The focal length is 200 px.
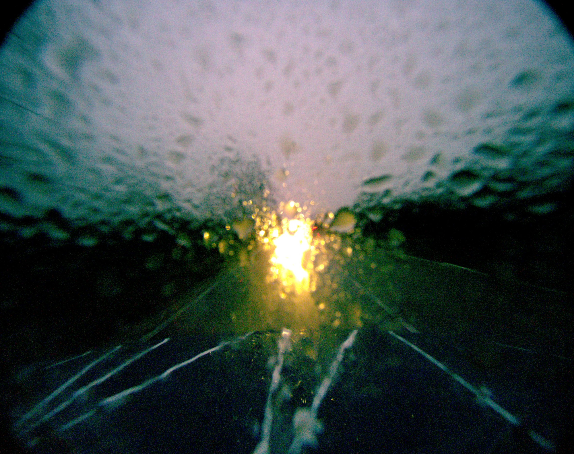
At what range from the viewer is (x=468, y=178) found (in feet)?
43.1

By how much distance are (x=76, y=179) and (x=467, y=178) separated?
18924 mm

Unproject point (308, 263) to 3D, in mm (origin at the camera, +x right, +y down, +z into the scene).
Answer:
(909, 1568, 9140)

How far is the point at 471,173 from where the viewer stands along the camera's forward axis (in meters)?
12.2

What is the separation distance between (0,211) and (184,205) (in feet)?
22.6

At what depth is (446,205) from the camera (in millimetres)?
13270

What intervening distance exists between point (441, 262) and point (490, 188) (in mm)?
8046

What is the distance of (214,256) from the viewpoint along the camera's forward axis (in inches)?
543

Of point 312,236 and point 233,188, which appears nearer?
point 233,188

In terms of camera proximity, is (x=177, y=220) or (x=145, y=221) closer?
(x=145, y=221)

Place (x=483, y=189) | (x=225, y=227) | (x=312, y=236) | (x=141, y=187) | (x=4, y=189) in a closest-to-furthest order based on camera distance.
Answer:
(x=4, y=189) < (x=141, y=187) < (x=483, y=189) < (x=225, y=227) < (x=312, y=236)

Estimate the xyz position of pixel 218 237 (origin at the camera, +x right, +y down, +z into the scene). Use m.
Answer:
(-5.64, 0.63, 16.34)

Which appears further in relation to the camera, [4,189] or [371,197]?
[371,197]

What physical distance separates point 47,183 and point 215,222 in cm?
1164

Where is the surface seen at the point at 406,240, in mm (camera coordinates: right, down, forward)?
(9077, 886, 15446)

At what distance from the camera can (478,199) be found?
1168 cm

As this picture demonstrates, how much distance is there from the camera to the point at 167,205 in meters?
10.4

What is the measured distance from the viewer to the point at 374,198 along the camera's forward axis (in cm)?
3122

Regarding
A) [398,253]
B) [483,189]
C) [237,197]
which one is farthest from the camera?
[237,197]

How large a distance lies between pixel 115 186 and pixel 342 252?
12.3m

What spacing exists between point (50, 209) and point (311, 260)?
9.71 metres

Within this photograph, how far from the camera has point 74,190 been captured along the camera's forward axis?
22.5 ft

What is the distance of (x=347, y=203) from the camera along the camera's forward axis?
2.61 m
